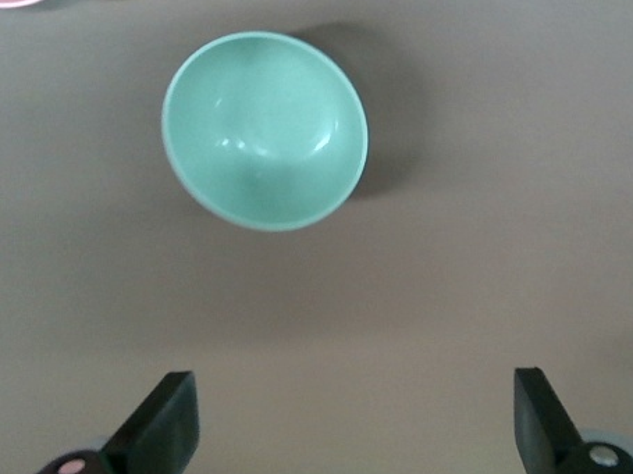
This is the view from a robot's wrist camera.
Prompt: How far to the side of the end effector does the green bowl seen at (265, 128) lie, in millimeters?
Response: Roughly 82mm left for the green bowl seen at (265, 128).

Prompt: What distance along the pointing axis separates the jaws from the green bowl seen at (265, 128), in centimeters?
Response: About 24.8cm along the axis.

